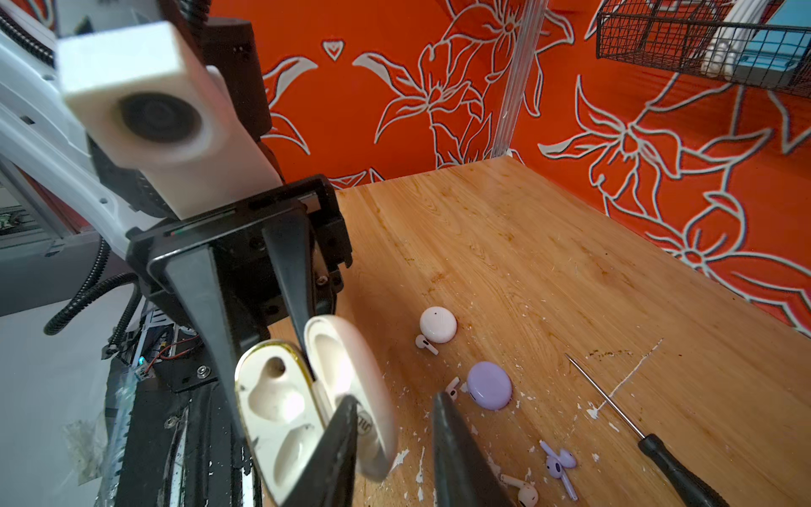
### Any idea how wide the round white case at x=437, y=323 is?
Around 4.9cm, I'd say.

